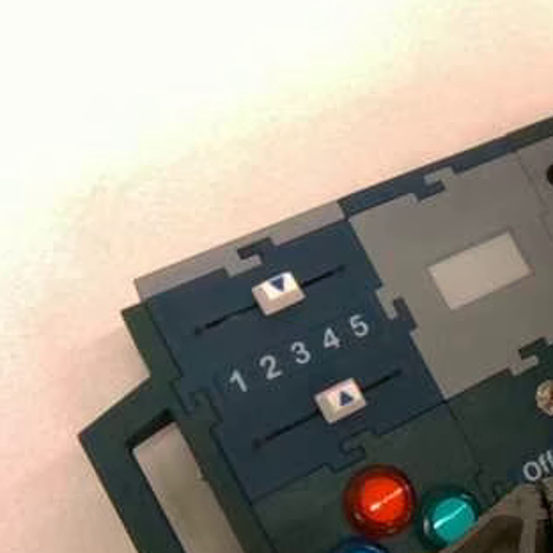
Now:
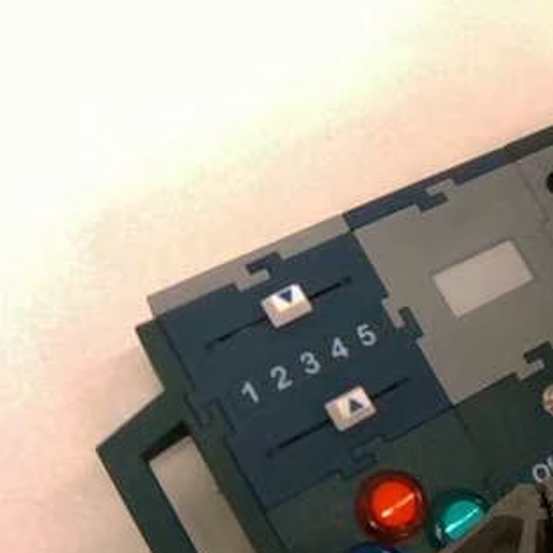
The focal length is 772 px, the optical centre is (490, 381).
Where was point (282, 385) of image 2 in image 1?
[272, 374]
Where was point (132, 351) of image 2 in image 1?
[117, 334]
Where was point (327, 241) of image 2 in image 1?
[321, 228]
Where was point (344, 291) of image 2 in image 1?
[337, 280]
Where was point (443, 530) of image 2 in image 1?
[431, 526]
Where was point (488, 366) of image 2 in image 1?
[482, 361]
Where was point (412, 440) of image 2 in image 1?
[402, 434]
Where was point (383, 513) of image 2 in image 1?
[371, 507]
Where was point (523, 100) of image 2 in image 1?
[525, 86]
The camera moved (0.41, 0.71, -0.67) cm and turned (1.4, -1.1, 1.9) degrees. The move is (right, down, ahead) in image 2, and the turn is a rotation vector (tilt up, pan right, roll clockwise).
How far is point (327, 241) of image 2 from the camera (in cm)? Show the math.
Match in image 1: (321, 228)
Lens distortion: small
Corrected for the turn = (321, 228) rotated by (-1.4, 1.1, -1.9) degrees = (333, 253)
Shift in y = 253 - 241 = 12 px
Pixels from centre = 253 - 381 = -128 px
Depth = (focal length * move down - pixels from centre * move ahead) / shift = (772 * 0.71 - (-128) * (-0.67)) / 12 = (548.12 - 85.76) / 12 = 462.36 / 12 = 38.5 cm
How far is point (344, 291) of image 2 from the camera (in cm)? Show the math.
Match in image 1: (337, 280)
Lens distortion: small
Corrected for the turn = (337, 280) rotated by (-1.4, 1.1, -1.9) degrees = (350, 304)
Shift in y = 304 - 291 = 13 px
Pixels from centre = 304 - 381 = -77 px
Depth = (focal length * move down - pixels from centre * move ahead) / shift = (772 * 0.71 - (-77) * (-0.67)) / 13 = (548.12 - 51.59) / 13 = 496.53 / 13 = 38.2 cm
